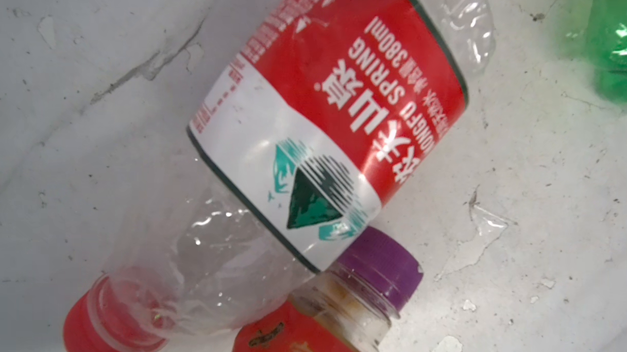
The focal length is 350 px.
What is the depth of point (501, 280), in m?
0.162
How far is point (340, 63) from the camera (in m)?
0.090
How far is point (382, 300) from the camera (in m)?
0.123
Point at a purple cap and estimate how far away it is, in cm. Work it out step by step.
Position in the image: (375, 257)
Edge pixels: (368, 285), (400, 245)
Size in pixels = sqrt((400 - 368)^2 + (285 - 245)^2) = 51 px
Physical size: about 1.8 cm
Depth = focal length * physical size / size in pixels = 350 * 1.8 / 51 = 12.4 cm
